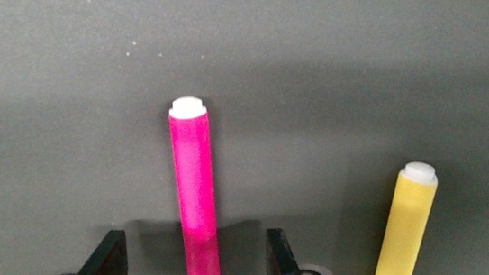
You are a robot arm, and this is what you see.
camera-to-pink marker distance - 153 millimetres
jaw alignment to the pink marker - left by 0 millimetres; up by 33 millimetres
